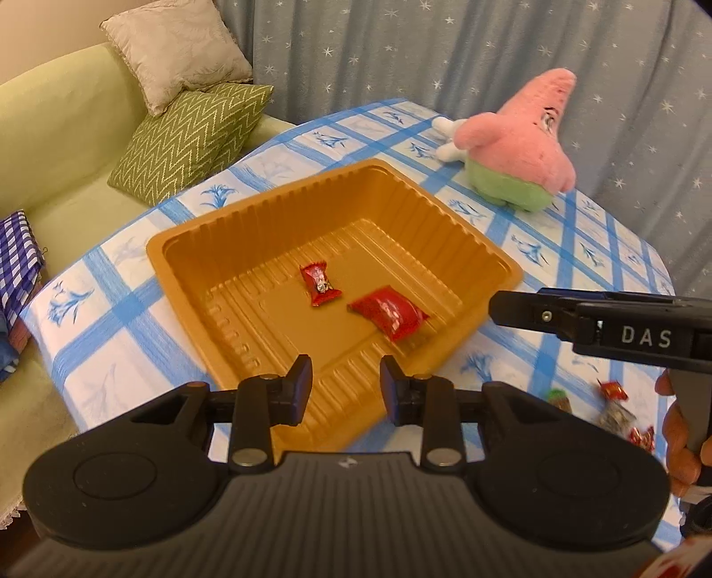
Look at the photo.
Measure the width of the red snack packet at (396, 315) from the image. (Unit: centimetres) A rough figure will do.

roughly 3 centimetres

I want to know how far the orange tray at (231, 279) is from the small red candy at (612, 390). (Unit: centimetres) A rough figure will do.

Around 43 centimetres.

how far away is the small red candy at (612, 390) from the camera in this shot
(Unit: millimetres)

269 millimetres, roughly.

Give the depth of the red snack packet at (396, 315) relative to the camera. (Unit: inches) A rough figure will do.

It's about 11 inches away.

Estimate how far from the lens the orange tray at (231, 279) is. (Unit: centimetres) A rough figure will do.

Approximately 30 centimetres.

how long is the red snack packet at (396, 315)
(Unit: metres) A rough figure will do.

It's 0.05 metres long.

